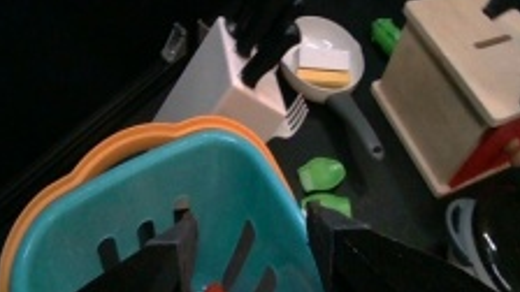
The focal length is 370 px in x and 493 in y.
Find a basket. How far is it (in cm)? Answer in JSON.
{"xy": [228, 186], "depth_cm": 27.6}
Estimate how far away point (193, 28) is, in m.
0.468
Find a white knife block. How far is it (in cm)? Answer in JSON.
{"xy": [210, 82], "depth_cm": 31.4}
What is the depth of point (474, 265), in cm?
32.2
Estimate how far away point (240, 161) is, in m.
0.264
